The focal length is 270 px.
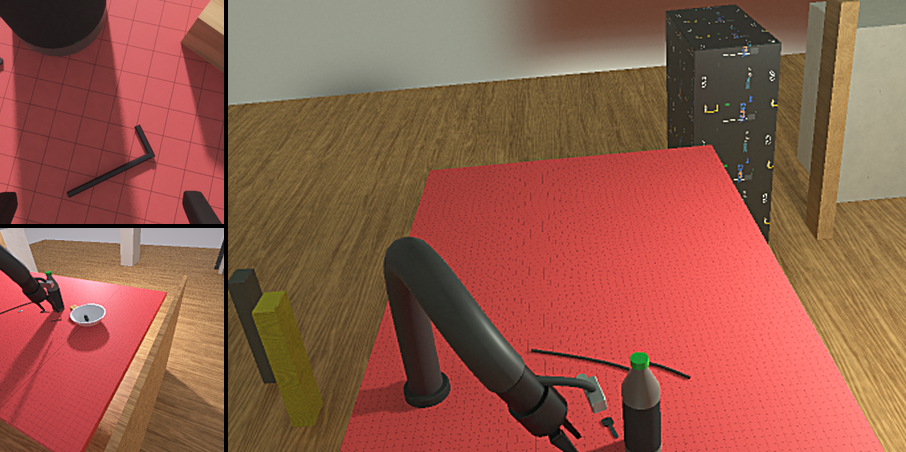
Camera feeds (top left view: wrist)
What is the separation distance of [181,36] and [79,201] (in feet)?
0.401

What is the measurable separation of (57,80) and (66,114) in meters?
0.023

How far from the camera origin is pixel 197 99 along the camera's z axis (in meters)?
0.168

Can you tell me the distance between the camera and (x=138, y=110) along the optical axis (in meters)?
0.167

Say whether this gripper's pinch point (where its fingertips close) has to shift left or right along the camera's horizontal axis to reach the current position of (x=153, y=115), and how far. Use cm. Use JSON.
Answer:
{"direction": "right", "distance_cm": 3.1}

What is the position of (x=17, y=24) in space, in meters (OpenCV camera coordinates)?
(-0.046, -0.042, 0.127)

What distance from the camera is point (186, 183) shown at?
0.162 meters

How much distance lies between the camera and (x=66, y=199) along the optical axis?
0.528 feet

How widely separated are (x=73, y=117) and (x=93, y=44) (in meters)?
0.050

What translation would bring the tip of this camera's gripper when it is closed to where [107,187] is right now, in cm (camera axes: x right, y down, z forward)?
(0.2, 1.2, 5.6)

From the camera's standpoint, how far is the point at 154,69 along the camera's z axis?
170 mm

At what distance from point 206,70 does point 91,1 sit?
0.281ft

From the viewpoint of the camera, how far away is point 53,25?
0.416 feet

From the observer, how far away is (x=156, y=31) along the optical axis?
0.173m

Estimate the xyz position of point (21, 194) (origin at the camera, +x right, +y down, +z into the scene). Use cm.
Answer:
(-5.6, 5.1, 16.1)

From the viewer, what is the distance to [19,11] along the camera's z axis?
0.111 meters

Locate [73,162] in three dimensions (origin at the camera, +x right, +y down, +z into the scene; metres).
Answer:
(-0.024, 0.031, 0.164)

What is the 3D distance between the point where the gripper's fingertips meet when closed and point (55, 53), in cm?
9.7

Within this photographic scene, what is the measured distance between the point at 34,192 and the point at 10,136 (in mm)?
38

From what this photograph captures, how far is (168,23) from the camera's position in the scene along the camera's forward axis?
0.174 m
